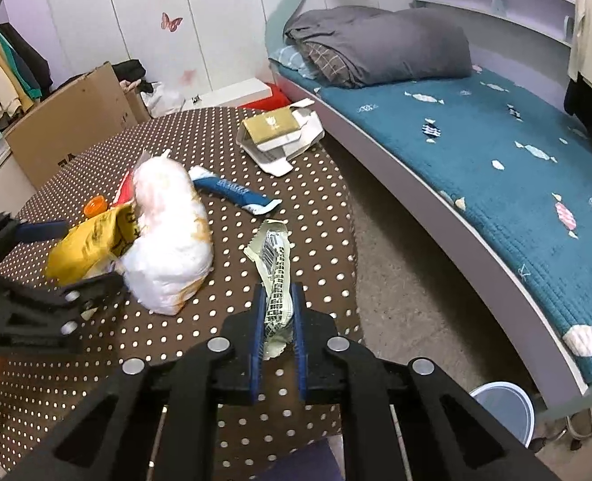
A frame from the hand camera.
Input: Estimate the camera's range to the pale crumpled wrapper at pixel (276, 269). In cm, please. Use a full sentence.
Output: From the lens, the pale crumpled wrapper at pixel (276, 269) is about 13 cm away.
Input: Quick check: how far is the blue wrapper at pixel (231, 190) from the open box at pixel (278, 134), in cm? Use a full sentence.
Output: The blue wrapper at pixel (231, 190) and the open box at pixel (278, 134) sit about 7 cm from each other.
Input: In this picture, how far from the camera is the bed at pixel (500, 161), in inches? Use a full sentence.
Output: The estimated depth of the bed at pixel (500, 161) from the camera is 24 in.
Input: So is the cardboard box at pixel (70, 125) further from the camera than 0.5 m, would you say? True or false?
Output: true
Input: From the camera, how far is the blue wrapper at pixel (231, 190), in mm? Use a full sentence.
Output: Along the camera's viewing axis, the blue wrapper at pixel (231, 190) is 222 mm out.
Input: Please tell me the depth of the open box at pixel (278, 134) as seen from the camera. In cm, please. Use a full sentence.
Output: The open box at pixel (278, 134) sits 24 cm from the camera.
